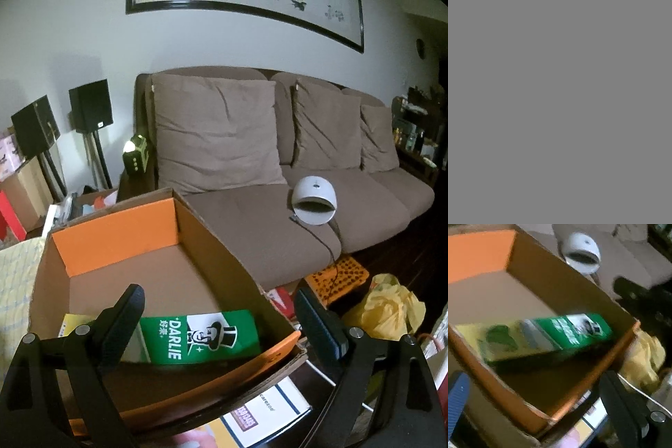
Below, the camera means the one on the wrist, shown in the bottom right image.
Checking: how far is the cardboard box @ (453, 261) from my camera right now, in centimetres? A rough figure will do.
32
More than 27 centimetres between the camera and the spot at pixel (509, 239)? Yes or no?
Yes.
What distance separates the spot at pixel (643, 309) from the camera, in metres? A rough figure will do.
0.17
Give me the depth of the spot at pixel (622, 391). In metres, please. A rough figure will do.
0.10
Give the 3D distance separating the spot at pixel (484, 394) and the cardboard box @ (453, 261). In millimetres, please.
258
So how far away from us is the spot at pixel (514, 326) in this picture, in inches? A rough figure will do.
11
